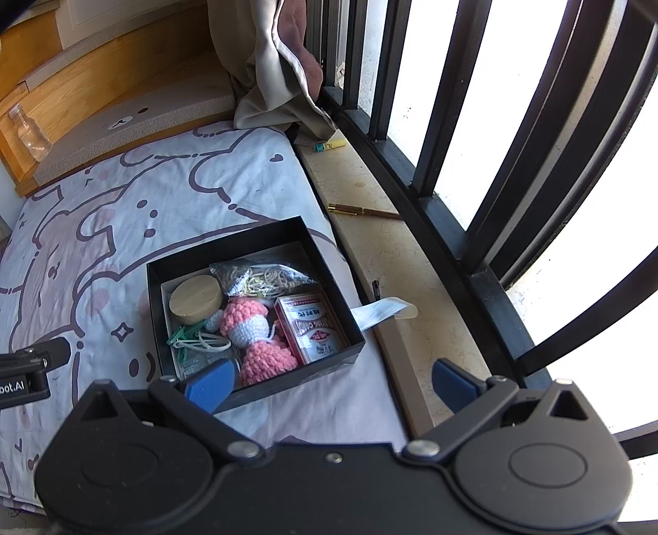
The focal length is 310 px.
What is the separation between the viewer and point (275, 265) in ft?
1.060

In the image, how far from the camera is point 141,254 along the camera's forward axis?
1.253 ft

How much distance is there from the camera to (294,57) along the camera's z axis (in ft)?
1.475

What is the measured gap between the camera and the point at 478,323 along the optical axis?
1.062ft

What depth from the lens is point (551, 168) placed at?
0.656ft

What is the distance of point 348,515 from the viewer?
0.129 feet

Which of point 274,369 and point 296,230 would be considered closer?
point 274,369

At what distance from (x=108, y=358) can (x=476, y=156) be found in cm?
52.8

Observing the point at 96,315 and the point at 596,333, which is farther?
the point at 96,315

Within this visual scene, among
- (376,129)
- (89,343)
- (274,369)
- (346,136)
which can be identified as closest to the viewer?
(274,369)

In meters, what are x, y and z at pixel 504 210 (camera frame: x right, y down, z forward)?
(0.161, -0.071, 0.255)

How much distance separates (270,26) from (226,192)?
1.051ft

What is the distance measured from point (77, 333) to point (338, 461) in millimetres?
444

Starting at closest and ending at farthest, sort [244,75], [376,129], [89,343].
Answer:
[89,343] < [376,129] < [244,75]

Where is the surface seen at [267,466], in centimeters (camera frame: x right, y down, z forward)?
(-1.3, 3.4, 5.0)

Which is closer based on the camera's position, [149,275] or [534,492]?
[534,492]

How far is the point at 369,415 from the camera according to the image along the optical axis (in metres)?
0.308

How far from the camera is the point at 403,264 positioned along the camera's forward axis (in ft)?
1.548

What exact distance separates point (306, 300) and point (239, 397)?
13.0 centimetres

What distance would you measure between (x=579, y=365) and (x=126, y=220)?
0.676 metres

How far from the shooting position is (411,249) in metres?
0.487

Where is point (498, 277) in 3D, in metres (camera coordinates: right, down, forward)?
(0.208, -0.010, 0.354)

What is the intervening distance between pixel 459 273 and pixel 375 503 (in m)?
0.334
